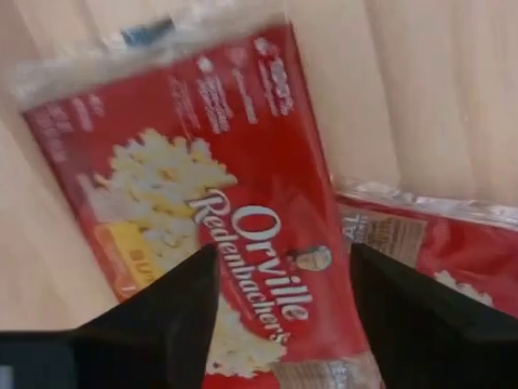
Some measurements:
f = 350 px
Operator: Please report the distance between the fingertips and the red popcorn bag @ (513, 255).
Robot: 10.5 cm
